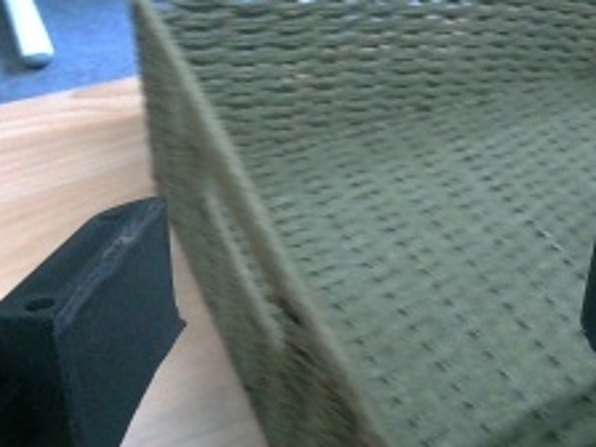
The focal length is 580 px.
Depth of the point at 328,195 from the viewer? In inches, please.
13

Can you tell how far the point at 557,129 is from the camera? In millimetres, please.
392

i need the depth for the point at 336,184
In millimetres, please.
339

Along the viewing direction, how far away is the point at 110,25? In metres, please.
1.58

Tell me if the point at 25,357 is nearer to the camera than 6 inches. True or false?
True.

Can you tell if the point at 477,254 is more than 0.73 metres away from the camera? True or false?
False.

